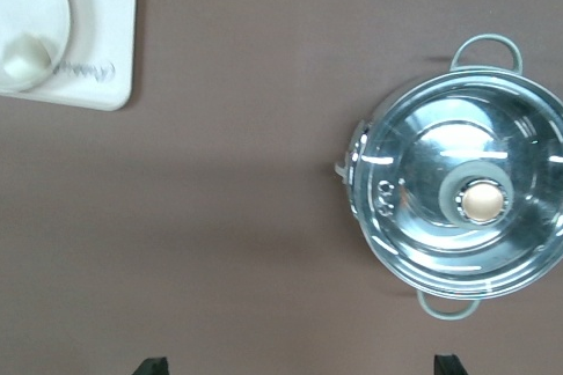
For a two-finger grasp, how wide is the bun at <24, 59> in centimeters? Answer in a sentence. Answer: To grasp the bun at <24, 59>, the gripper must open about 5.9 centimetres.
what depth is the bun at <24, 59> at
(in centimeters) Answer in a sentence. Answer: Relative to the camera, the bun at <24, 59> sits at a depth of 55.7 centimetres.
